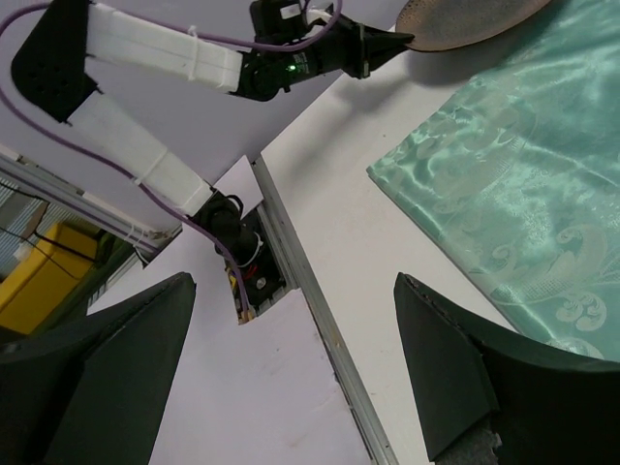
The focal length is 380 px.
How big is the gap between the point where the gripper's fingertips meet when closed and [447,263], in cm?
32.5

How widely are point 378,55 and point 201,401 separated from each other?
597mm

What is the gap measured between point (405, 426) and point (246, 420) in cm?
22.6

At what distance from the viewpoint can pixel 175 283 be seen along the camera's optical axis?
12.8 centimetres

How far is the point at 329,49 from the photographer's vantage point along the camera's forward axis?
55.0 centimetres

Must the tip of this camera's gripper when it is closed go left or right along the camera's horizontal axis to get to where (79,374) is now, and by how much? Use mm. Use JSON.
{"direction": "left", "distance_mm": 40}

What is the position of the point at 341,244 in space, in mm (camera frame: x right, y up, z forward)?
(45, -9, 553)

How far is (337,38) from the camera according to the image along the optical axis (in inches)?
21.58

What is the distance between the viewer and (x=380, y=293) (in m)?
0.470

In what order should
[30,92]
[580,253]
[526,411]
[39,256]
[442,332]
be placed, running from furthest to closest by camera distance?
[39,256]
[30,92]
[580,253]
[442,332]
[526,411]

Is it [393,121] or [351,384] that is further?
[393,121]

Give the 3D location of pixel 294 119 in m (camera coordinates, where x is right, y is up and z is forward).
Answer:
(-0.035, 0.270, 0.861)

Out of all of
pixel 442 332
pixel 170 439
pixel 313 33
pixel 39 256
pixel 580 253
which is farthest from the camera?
pixel 39 256

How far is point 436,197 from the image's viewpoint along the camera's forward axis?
0.479m

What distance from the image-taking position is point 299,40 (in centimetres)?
52.6

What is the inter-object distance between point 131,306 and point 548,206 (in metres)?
0.413

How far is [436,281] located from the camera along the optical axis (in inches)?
16.92

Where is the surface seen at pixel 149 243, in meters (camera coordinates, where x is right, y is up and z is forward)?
(-0.389, -0.013, 0.915)

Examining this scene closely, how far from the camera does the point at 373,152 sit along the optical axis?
60.3 centimetres

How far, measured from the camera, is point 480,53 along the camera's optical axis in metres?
0.559

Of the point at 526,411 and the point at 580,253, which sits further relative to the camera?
the point at 580,253

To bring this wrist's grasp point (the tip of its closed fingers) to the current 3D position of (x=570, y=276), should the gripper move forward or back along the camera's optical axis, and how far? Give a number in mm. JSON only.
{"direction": "forward", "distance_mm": 195}

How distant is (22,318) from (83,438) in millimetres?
4004

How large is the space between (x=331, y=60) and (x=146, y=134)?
0.937ft

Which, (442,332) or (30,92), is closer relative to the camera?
(442,332)

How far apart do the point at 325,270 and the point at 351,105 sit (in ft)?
1.123

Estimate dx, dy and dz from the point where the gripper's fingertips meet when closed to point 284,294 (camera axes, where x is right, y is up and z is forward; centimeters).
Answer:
(-3.3, -6.8, 42.7)
